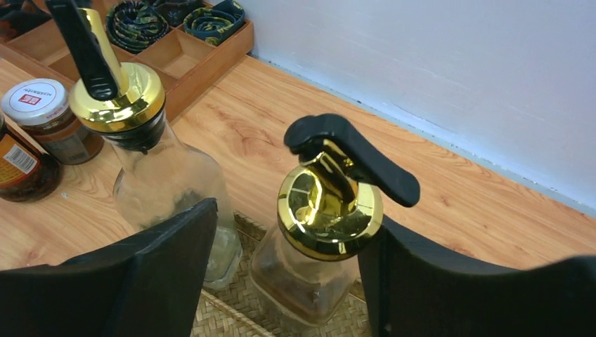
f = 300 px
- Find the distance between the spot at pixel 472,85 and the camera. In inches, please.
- It's about 15 inches away.
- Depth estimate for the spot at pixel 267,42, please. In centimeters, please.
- That's 52 centimeters.
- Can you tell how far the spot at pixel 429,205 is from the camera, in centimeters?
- Somewhere near 40 centimeters.
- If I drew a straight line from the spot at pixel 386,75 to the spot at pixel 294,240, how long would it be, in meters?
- Close to 0.41 meters.
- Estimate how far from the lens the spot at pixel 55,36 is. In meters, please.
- I'd say 0.48 meters.
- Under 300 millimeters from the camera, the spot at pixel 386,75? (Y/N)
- N.
